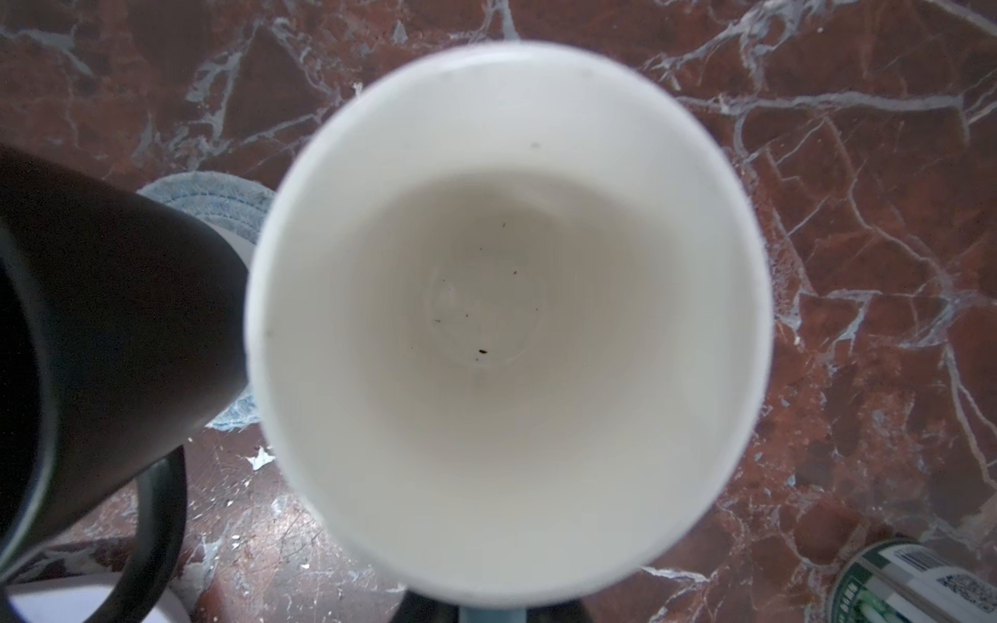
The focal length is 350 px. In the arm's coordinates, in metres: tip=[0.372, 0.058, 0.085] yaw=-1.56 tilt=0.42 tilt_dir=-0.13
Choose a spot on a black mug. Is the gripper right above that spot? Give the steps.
Black mug: pixel (122, 282)
Where the gripper would land: (478, 416)
Gap right in the image: about -0.076 m
Gap up in the image: about 0.058 m
Image right, in the arm's axes = (cos(yaw), sin(yaw)) = (cos(-1.56), sin(-1.56)) = (0.011, -1.000)
Image up, in the arm's axes = (-sin(yaw), cos(yaw)) = (1.000, 0.011)
Move = gap right * image right + gap up * image up = -0.076 * (0.011, -1.000) + 0.058 * (1.000, 0.011) = (0.057, 0.077) m
Target = tip + move = (0.372, 0.058) + (0.057, 0.077) = (0.429, 0.135) m
Distance to move = sqrt(0.057^2 + 0.077^2) = 0.096 m
Lined up (within 0.02 m)? 0.096 >= 0.02, so no
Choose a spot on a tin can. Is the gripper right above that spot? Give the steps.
Tin can: pixel (898, 582)
Where the gripper would land: (478, 416)
Gap right in the image: about 0.211 m
Gap up in the image: about -0.075 m
Image right, in the arm's axes = (cos(yaw), sin(yaw)) = (cos(-1.56), sin(-1.56)) = (0.011, -1.000)
Image up, in the arm's axes = (-sin(yaw), cos(yaw)) = (1.000, 0.011)
Move = gap right * image right + gap up * image up = 0.211 * (0.011, -1.000) + (-0.075) * (1.000, 0.011) = (-0.073, -0.212) m
Target = tip + move = (0.372, 0.058) + (-0.073, -0.212) = (0.299, -0.154) m
Distance to move = sqrt((-0.073)^2 + (-0.212)^2) = 0.224 m
Lined up (within 0.02 m)? 0.224 >= 0.02, so no
